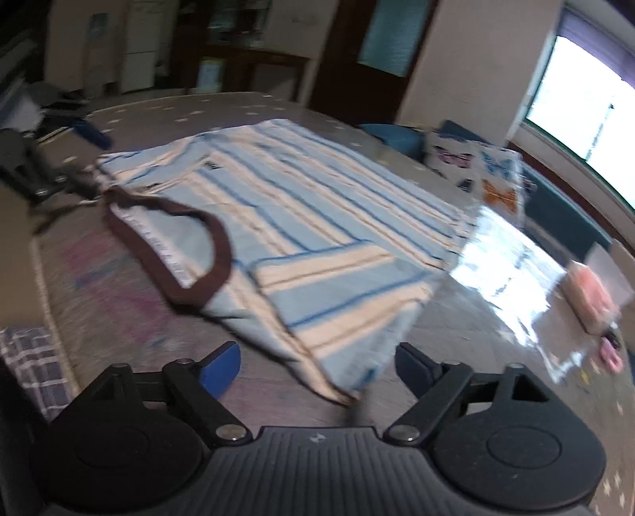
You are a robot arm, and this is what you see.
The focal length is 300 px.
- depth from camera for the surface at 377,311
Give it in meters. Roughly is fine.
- 0.22 m
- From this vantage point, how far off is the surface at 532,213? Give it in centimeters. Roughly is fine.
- 143 cm
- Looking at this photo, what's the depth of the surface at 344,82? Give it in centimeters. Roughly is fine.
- 219 cm
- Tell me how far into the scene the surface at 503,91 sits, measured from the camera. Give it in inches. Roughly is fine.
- 53 in
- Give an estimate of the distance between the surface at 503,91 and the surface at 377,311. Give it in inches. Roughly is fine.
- 80 in
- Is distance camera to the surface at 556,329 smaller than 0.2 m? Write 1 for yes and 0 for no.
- 0
